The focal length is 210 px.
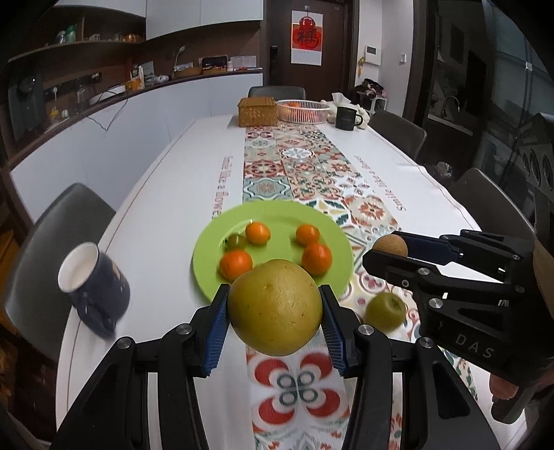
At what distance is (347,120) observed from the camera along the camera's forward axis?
29.84 inches

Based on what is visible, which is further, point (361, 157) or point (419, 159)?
point (419, 159)

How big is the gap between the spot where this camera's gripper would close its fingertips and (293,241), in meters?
0.19

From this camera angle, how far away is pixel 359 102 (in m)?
1.78

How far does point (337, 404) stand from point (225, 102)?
1.98 meters

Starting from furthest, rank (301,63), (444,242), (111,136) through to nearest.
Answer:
(301,63) → (111,136) → (444,242)

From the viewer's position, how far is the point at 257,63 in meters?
1.52

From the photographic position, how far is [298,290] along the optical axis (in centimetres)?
9.4

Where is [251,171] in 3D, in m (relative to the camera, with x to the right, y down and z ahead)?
(-0.055, -0.151, 0.488)

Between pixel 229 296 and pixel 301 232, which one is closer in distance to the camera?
pixel 229 296

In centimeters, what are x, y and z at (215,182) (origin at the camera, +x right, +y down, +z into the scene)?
(-13.3, -11.7, 45.3)

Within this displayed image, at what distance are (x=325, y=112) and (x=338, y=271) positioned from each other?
0.83m

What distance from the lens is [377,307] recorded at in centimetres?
20.2

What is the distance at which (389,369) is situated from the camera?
52mm

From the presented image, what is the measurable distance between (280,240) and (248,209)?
0.08 meters

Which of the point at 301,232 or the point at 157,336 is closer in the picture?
the point at 157,336

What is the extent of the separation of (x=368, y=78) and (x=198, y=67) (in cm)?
171.4

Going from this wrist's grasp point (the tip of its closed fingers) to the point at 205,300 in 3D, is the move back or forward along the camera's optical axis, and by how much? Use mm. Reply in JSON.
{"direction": "forward", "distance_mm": 120}

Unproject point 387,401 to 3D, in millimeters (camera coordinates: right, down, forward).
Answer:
(32, 47, 40)

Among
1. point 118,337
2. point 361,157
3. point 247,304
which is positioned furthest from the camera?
point 361,157

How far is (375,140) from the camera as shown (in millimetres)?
733

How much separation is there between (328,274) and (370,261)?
0.14 m

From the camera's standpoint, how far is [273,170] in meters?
0.49

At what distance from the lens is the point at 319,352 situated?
0.672 ft

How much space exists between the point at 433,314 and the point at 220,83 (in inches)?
77.21

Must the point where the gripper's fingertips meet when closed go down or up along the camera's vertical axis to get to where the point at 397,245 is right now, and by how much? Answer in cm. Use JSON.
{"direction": "up", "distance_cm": 2.8}

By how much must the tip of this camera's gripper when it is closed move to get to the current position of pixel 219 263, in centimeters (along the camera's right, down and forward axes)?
(-6.7, 0.0, 12.5)
